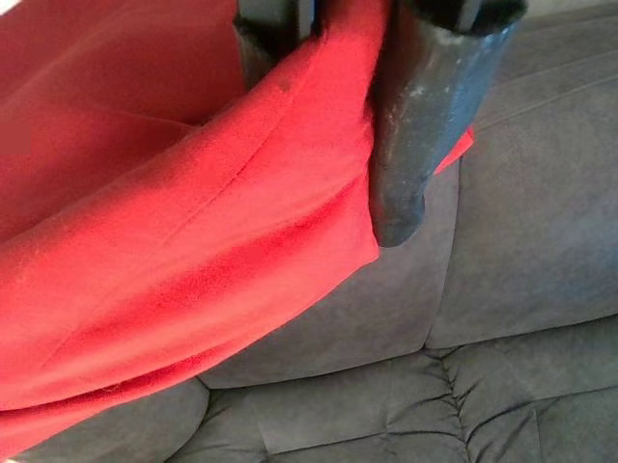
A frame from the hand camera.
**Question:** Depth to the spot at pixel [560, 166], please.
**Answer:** 0.477 meters

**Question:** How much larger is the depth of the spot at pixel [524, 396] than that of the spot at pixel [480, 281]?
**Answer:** 0.149 meters

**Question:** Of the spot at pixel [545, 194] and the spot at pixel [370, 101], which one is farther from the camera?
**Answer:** The spot at pixel [545, 194]

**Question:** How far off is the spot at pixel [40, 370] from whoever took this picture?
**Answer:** 0.078 meters

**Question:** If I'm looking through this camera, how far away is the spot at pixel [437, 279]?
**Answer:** 0.599 meters

